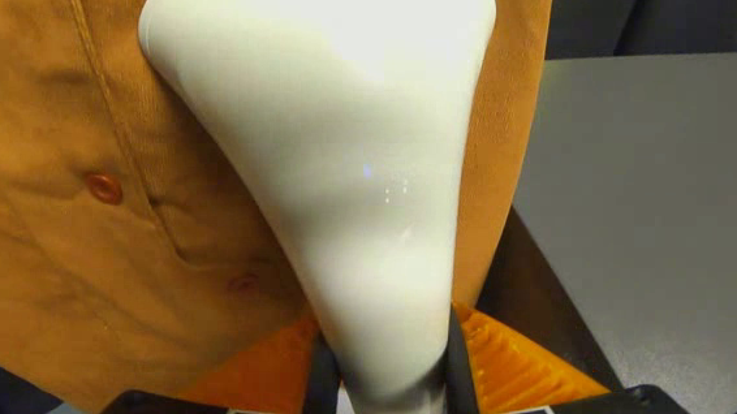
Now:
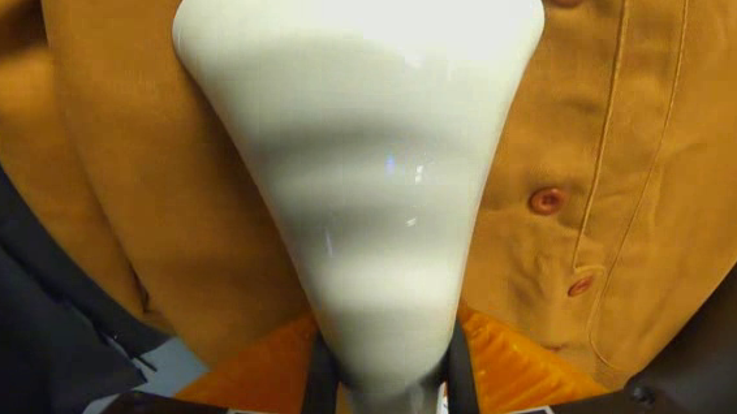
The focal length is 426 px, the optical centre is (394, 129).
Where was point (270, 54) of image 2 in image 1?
moved
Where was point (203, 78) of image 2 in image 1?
moved
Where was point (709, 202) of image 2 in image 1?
hidden
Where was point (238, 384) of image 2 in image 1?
on the gripper
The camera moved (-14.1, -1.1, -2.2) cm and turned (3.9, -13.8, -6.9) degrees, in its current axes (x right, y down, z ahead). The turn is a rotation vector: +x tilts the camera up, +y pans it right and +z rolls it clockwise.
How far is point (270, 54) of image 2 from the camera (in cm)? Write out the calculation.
Same point in image 1: it moved, so can't triangulate
Depth ≈ 9.9 cm
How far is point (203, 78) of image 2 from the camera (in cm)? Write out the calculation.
Same point in image 1: it moved, so can't triangulate
Depth ≈ 10.9 cm
